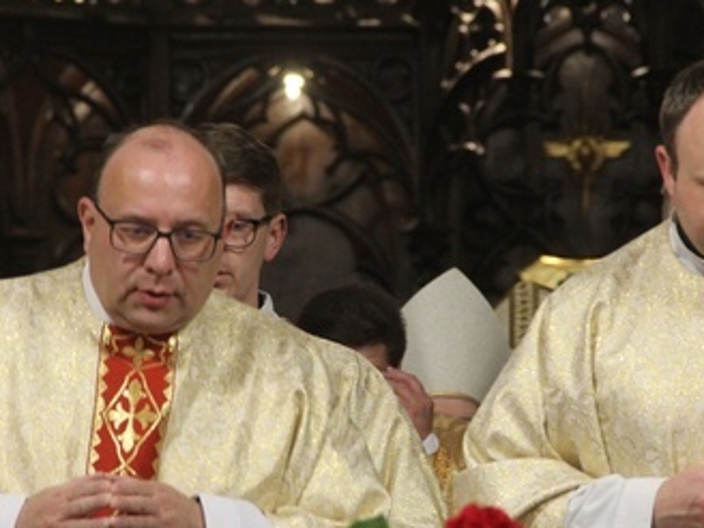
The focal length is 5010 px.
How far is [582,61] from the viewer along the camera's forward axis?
1726 cm

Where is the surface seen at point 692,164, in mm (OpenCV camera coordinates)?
(580, -170, 8546)

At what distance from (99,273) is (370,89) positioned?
8.79 meters

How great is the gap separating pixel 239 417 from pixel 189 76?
8.71m

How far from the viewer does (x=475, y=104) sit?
17.1 m

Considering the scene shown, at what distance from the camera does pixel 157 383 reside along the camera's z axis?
904 cm

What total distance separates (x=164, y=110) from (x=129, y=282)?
8725 mm

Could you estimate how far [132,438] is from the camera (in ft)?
29.3

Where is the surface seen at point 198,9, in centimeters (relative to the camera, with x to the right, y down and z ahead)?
(-54, -89, 1764)

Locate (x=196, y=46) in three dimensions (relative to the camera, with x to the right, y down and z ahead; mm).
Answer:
(-547, -766, 17639)

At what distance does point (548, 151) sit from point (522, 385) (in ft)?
26.1

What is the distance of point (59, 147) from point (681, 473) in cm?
915

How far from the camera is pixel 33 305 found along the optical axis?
9.09m

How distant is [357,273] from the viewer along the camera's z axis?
58.2ft

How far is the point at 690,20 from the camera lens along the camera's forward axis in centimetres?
1707

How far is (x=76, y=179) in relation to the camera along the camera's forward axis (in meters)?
17.4

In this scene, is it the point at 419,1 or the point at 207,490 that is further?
the point at 419,1

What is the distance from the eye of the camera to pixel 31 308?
908cm

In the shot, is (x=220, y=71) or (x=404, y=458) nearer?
(x=404, y=458)

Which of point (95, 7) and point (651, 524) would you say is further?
point (95, 7)

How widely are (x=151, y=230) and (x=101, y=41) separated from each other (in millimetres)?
8903
